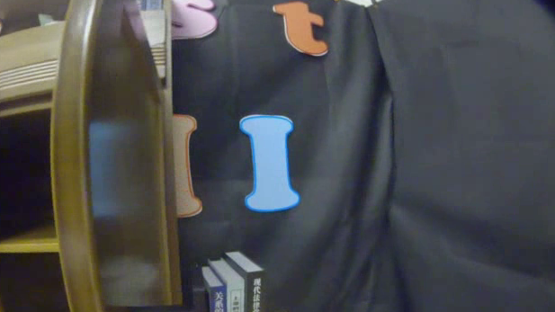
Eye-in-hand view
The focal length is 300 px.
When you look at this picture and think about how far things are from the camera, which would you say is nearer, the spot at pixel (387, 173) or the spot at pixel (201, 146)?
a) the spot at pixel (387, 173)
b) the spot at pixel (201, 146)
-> b) the spot at pixel (201, 146)
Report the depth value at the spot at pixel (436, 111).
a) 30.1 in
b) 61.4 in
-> a) 30.1 in
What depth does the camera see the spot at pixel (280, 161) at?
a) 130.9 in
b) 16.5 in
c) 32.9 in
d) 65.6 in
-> c) 32.9 in
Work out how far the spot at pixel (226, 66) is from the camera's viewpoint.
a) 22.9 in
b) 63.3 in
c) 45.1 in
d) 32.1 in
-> d) 32.1 in
